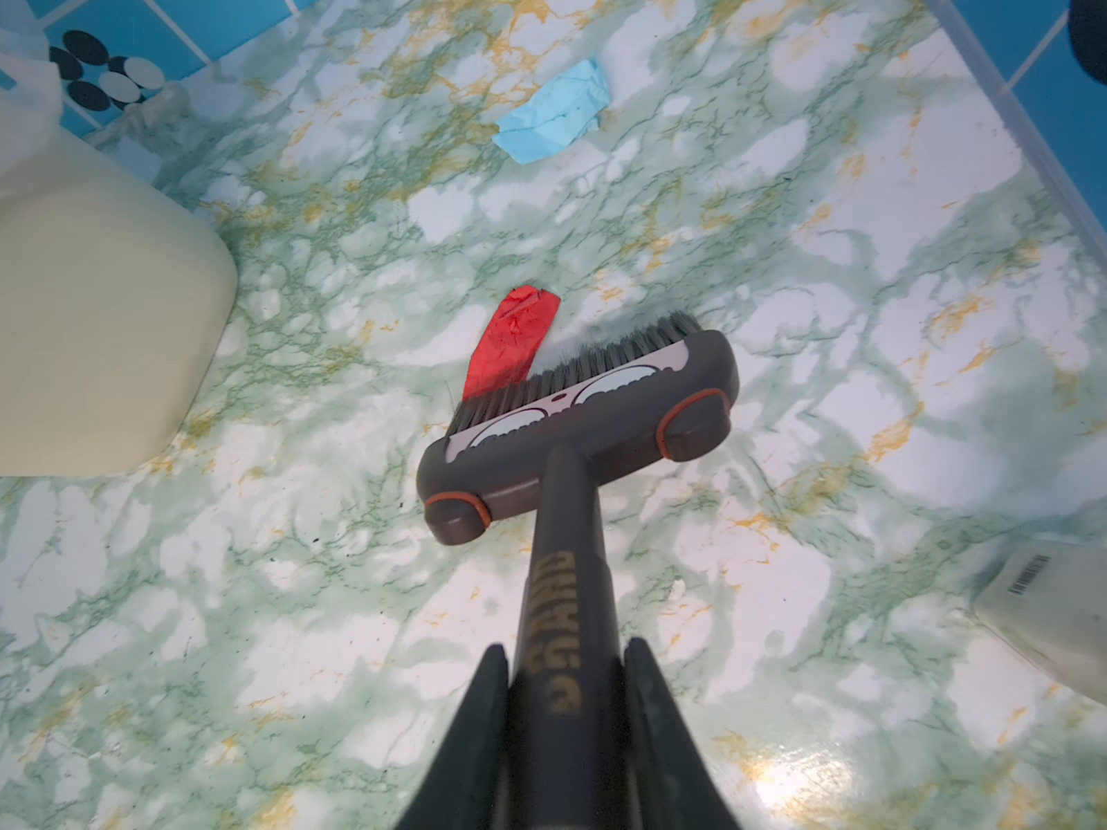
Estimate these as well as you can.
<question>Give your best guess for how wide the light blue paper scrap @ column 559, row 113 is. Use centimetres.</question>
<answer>Approximately 3.8 centimetres.</answer>
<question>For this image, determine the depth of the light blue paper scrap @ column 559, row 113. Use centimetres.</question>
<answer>Approximately 28.7 centimetres.</answer>
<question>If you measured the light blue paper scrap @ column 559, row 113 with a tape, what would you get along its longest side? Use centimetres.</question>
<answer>Approximately 7.5 centimetres.</answer>
